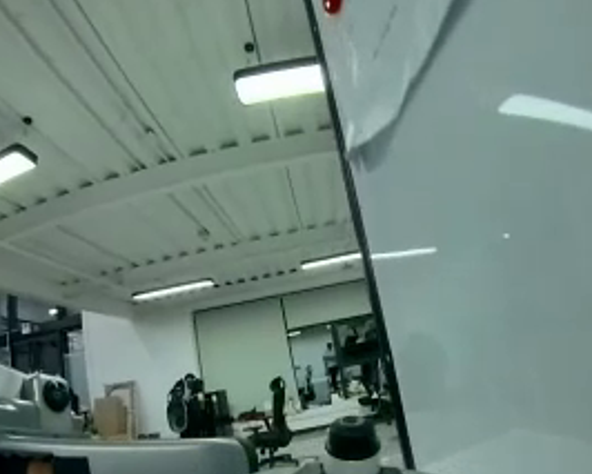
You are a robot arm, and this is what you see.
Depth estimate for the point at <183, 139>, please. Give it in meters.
2.509 meters
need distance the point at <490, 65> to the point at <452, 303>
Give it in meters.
0.097 meters
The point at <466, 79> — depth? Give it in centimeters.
10.7 centimeters
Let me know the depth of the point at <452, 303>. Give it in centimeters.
13.6 centimeters
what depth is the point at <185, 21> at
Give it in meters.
1.643 meters
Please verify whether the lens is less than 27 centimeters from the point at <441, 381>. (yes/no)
yes
